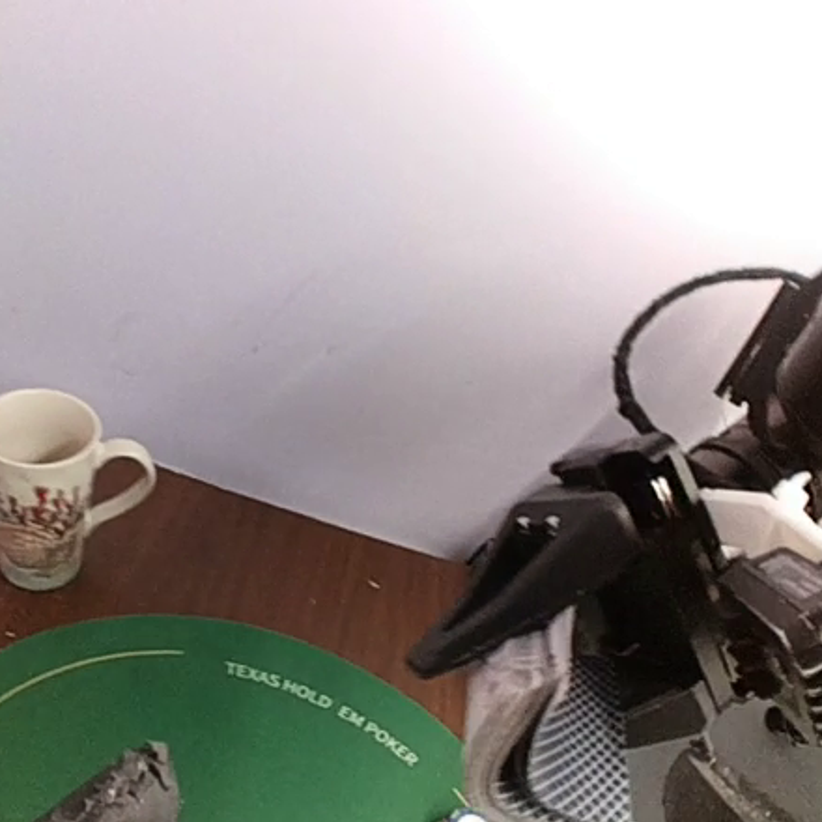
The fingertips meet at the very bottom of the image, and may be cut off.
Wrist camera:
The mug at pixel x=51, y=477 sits 36.9 centimeters from the gripper's fingertips.
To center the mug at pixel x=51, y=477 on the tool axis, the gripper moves 24.6 centimeters to the left and 7.4 centimeters down.
